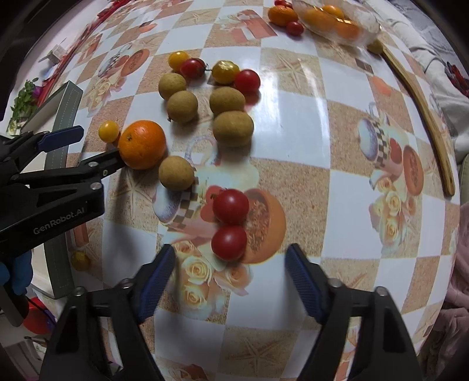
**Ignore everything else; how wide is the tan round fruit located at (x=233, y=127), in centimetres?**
It measures about 3 centimetres.

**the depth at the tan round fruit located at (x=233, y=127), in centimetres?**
I'd estimate 11 centimetres.

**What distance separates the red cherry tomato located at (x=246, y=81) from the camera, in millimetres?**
Roughly 120 millimetres from the viewpoint.

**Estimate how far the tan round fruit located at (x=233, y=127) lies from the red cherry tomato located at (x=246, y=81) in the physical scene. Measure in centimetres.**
Best guess: 5 centimetres.

